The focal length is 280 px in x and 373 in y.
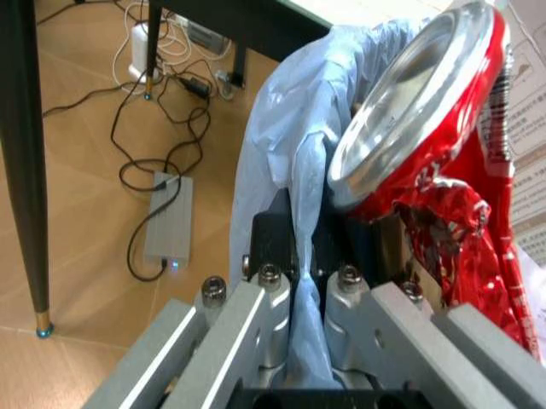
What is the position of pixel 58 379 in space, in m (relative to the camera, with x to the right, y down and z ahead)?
(-0.501, 0.306, 0.648)

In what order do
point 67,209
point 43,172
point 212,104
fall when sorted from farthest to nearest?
point 212,104
point 67,209
point 43,172

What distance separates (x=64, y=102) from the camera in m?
1.01

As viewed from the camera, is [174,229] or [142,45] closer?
[174,229]

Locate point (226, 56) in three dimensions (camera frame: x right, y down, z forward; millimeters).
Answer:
(-235, -613, 1489)

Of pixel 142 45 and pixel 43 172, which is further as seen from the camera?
pixel 142 45

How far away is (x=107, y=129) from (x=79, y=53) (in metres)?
0.35

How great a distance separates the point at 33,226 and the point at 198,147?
2.304ft

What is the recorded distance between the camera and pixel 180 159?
107.5 cm

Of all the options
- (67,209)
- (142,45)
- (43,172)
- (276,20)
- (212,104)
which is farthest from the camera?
(212,104)

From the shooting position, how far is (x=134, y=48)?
3.740 feet

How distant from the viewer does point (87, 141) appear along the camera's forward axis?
0.97m

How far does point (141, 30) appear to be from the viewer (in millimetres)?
1103

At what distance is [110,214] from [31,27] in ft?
2.07

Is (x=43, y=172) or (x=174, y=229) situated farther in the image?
(x=174, y=229)

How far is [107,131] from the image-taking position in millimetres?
1015

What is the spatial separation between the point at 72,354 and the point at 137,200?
38.7cm

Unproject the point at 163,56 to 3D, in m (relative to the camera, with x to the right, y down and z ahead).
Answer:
(-0.509, -0.540, 1.309)

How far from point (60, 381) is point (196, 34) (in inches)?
50.04

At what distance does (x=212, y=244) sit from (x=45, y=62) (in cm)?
85.3

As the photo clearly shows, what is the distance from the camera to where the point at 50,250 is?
2.529 ft

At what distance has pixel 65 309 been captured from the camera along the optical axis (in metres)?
0.72

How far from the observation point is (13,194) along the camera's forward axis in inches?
17.13
